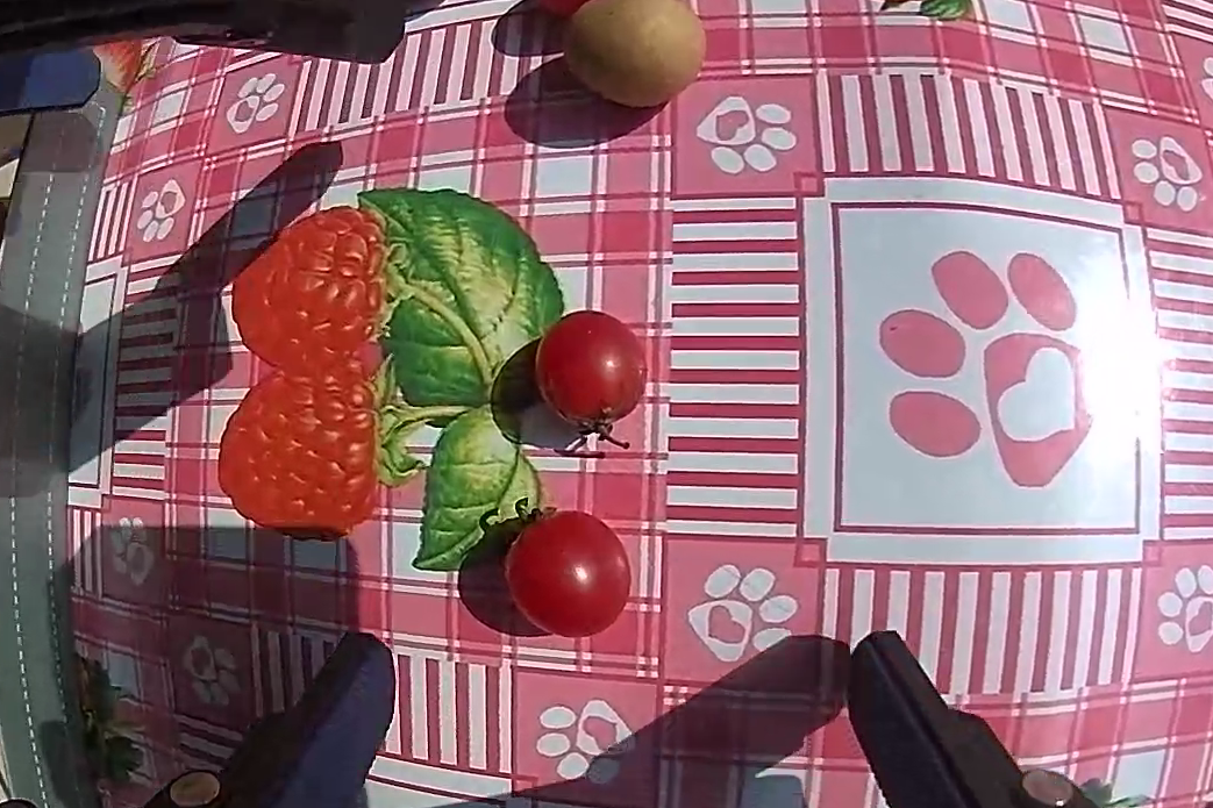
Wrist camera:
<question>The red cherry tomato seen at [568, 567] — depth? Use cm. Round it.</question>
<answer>Around 12 cm.</answer>
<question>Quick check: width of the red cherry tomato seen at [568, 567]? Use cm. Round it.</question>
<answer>Around 2 cm.</answer>
